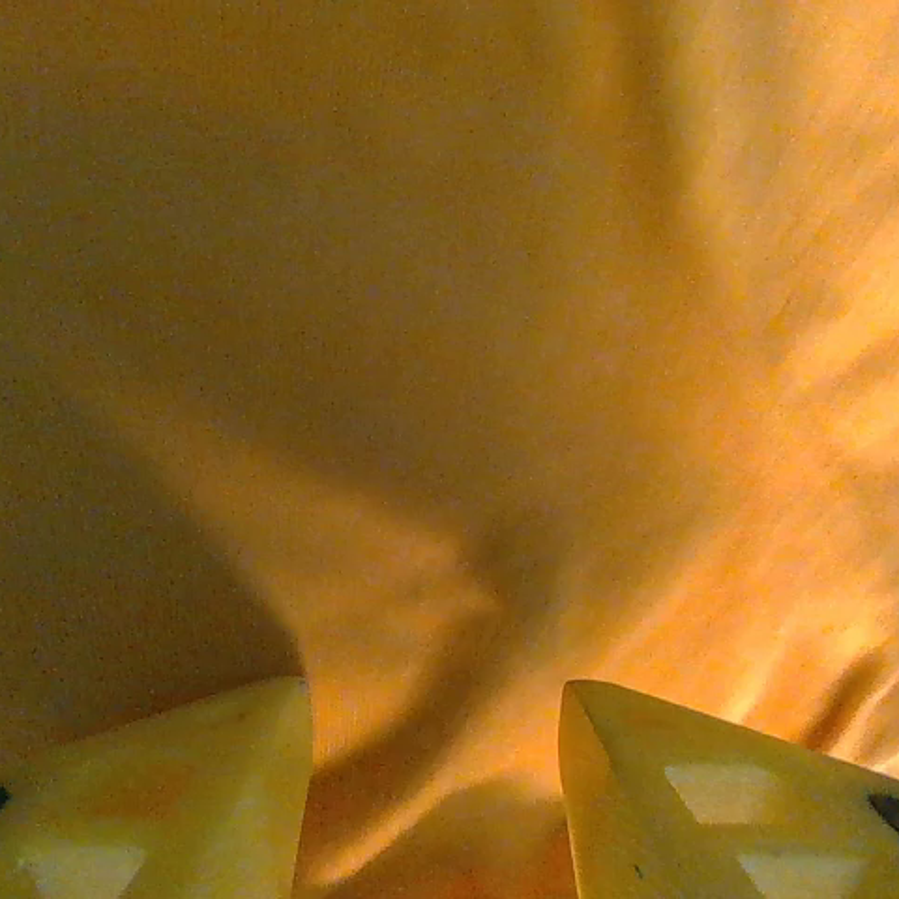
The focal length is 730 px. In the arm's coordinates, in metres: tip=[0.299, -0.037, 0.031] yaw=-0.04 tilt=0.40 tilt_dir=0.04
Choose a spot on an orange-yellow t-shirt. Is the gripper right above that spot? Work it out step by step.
Orange-yellow t-shirt: pixel (427, 281)
Going straight down, the gripper lands at: (406, 665)
Offset right in the picture ≈ 0.003 m
Offset up in the picture ≈ 0.054 m
Picture right, in the arm's axes = (cos(yaw), sin(yaw)) = (cos(-0.04), sin(-0.04)) = (0.999, -0.040)
Picture up, in the arm's axes = (-sin(yaw), cos(yaw)) = (0.040, 0.999)
Move = offset right × picture right + offset up × picture up = 0.003 × (0.999, -0.040) + 0.054 × (0.040, 0.999) = (0.005, 0.054) m
Goal = tip + move = (0.299, -0.037) + (0.005, 0.054) = (0.304, 0.017) m
Distance to move = √(0.005² + 0.054²) = 0.054 m
Lined up (within 0.02 m)? 0.054 ≥ 0.02, so no
